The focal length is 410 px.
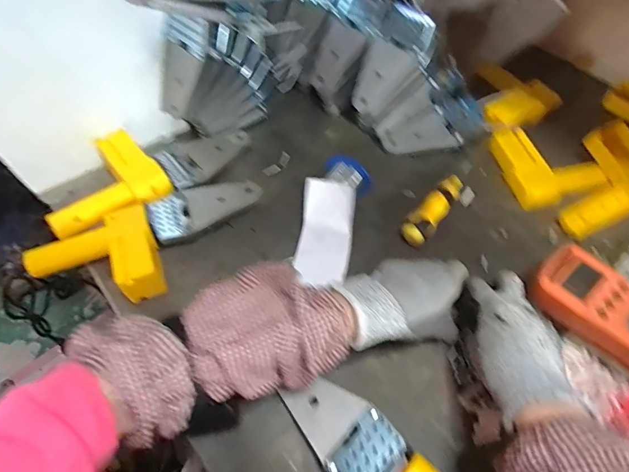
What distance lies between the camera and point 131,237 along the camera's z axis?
1.488 ft

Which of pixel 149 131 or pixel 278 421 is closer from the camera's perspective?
pixel 278 421

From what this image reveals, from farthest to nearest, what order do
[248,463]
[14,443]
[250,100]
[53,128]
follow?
[250,100]
[53,128]
[248,463]
[14,443]

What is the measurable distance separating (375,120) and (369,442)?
1.351 ft

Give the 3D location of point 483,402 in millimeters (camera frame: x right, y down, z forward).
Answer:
(164, 163, 404)

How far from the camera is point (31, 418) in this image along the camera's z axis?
24.6 centimetres

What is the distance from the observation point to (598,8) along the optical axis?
60.3cm

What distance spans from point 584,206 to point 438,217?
0.18m

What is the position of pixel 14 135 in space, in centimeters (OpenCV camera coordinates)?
(-35.9, -12.1, 46.9)

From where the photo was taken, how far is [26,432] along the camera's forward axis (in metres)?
0.24

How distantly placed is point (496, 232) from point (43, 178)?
59.2 centimetres

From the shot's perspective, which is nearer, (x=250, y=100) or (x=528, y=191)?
(x=528, y=191)

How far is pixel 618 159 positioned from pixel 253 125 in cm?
48.8

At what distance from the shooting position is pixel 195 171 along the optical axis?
21.36 inches

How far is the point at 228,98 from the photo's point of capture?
558 millimetres

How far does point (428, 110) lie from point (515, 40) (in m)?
0.13

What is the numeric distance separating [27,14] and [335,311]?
1.355 ft

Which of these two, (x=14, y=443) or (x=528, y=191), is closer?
(x=14, y=443)

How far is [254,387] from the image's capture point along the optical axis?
1.069 ft

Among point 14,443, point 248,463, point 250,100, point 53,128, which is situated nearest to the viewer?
point 14,443

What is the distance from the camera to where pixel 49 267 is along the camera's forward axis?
1.508 feet

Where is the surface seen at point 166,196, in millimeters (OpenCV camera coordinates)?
(-190, -51, 511)

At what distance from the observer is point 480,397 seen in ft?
1.34
